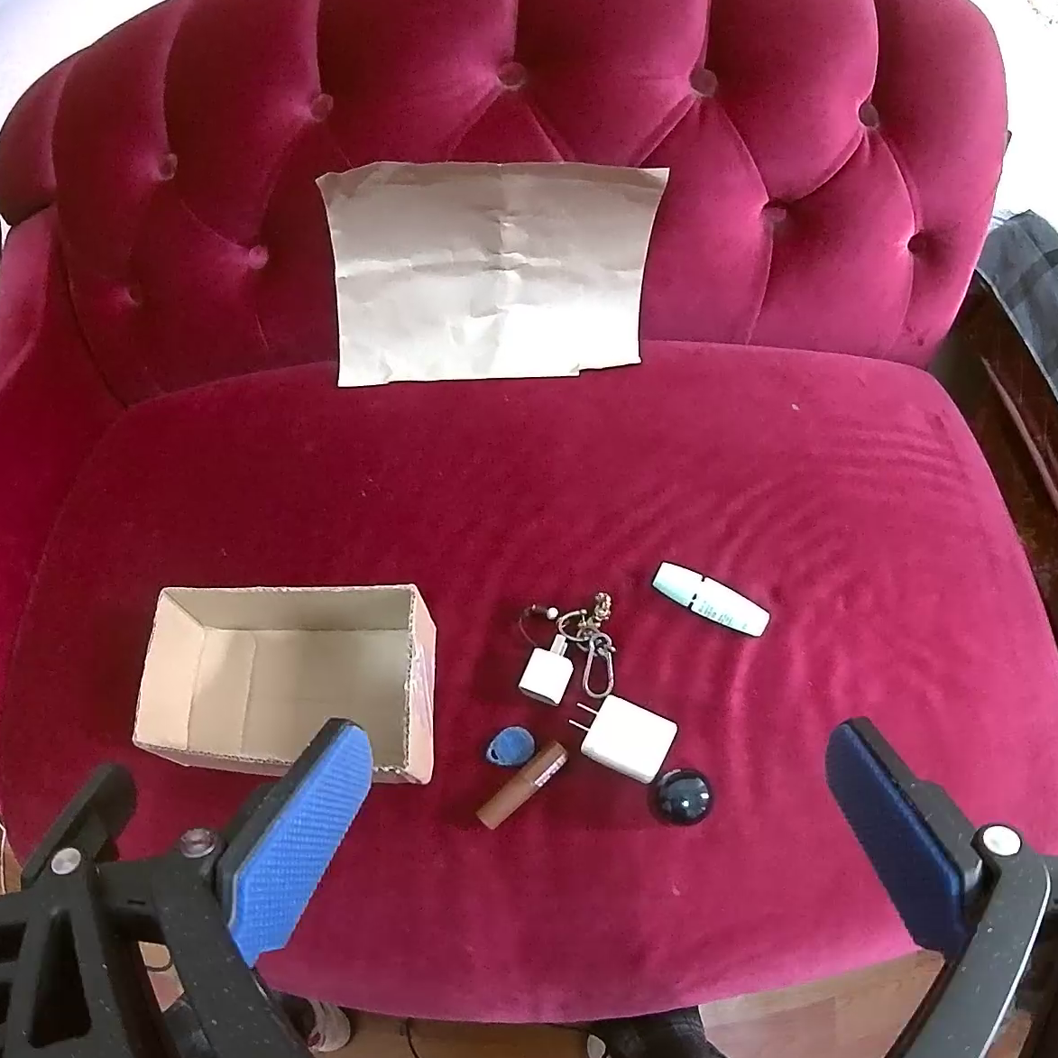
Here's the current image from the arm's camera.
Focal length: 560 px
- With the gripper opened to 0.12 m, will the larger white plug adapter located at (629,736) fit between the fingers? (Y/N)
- Y.
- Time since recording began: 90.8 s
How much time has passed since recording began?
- 90.8 seconds
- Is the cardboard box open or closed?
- The cardboard box is open.
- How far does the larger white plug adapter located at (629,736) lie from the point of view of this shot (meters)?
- The larger white plug adapter located at (629,736) appears at a camera distance of 0.343 m.
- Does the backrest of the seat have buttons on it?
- Yes, the backrest is tufted with buttons.
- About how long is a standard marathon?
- A standard marathon is about 42.2 kilometres long.
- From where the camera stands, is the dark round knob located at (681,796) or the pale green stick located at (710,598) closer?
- Comparing how far the dark round knob located at (681,796) and the pale green stick located at (710,598) are from the camera, the nearer is the dark round knob.
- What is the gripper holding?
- Nothing
